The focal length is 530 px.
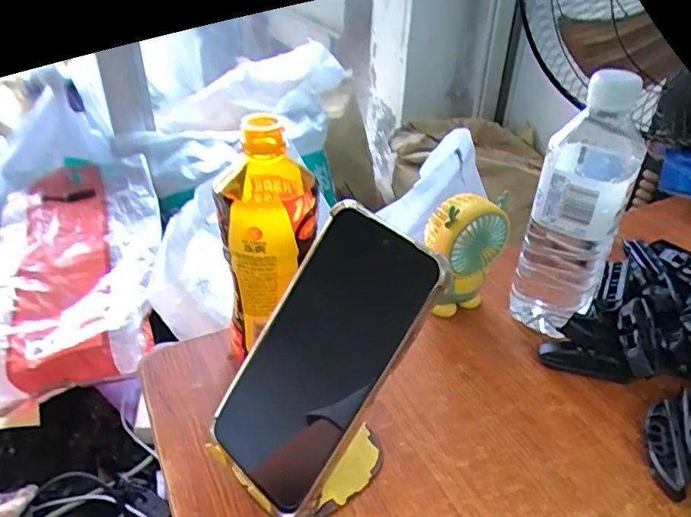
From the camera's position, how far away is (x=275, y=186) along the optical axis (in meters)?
0.408

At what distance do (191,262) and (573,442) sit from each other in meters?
0.535

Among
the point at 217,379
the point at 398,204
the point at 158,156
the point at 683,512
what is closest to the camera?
the point at 683,512

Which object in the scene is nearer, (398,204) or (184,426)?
(184,426)

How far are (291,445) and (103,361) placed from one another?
1.387 feet

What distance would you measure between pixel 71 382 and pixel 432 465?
0.557 metres

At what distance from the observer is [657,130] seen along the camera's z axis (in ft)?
2.245

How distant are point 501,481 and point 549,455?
0.043 metres

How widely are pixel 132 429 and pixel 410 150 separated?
854mm

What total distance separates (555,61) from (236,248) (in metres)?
0.496

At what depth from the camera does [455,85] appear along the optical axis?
1643 millimetres

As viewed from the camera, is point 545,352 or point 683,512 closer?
point 683,512

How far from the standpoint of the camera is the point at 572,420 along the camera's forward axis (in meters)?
0.388

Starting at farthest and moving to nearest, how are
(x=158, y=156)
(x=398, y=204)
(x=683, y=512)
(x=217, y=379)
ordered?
(x=158, y=156) > (x=398, y=204) > (x=217, y=379) > (x=683, y=512)

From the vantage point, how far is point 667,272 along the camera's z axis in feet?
1.690

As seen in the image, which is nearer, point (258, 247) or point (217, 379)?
point (258, 247)

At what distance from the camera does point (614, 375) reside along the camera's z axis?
0.418 m

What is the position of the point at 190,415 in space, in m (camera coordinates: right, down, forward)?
(-0.112, 0.114, 0.386)

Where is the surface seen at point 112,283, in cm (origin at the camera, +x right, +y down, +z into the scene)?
(-34.8, 3.7, 79.6)

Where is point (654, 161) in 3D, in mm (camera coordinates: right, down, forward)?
(408, -128, 704)

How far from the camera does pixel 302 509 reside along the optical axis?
0.958 feet

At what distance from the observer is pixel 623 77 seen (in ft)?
1.191

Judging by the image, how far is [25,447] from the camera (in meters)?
0.736
